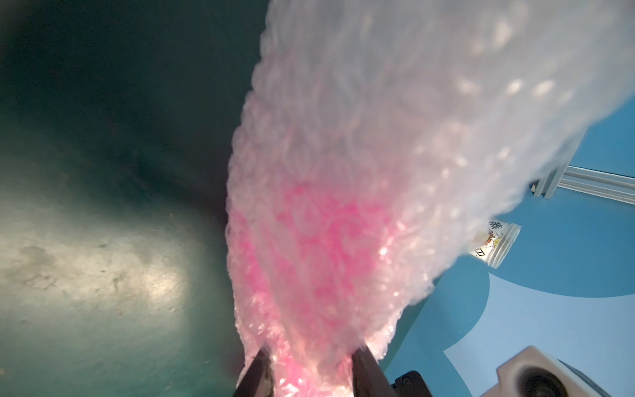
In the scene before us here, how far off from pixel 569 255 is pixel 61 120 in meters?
0.701

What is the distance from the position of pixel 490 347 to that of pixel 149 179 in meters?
0.596

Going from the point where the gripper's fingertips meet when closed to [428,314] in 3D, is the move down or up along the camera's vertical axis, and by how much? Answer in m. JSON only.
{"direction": "down", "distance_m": 0.178}

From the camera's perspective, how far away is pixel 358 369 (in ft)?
0.244

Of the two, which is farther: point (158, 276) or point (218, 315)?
point (218, 315)

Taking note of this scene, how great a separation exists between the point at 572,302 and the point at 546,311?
44mm

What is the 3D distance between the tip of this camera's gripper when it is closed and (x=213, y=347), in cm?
10.0

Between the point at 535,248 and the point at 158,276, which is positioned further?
the point at 535,248

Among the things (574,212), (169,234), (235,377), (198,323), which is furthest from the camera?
(574,212)

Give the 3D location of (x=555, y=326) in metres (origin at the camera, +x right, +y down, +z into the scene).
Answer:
(0.443, 0.210, 0.406)

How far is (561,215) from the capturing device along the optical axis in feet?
1.548

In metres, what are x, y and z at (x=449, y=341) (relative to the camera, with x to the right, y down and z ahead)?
(0.278, 0.265, 0.458)

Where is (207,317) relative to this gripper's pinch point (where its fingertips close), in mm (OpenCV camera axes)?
(-67, 16, 43)

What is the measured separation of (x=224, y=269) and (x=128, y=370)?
67 mm

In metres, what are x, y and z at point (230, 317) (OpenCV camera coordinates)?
(-0.057, 0.072, 0.151)

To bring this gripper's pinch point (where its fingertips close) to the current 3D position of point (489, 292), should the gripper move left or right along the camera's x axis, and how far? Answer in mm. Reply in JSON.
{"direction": "right", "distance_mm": 366}

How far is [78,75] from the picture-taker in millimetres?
69

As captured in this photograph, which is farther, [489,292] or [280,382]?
[489,292]

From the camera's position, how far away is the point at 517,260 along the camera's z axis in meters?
0.469

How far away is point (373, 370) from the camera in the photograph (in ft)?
0.236

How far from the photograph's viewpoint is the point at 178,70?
0.083 meters

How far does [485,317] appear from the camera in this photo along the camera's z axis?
1.478ft

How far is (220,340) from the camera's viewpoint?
0.154 m

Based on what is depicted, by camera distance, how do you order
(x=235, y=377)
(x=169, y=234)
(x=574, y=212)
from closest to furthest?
(x=169, y=234), (x=235, y=377), (x=574, y=212)

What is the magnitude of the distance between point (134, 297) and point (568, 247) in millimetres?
686

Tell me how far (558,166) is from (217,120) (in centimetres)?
67.0

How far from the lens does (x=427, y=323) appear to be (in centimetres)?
48.5
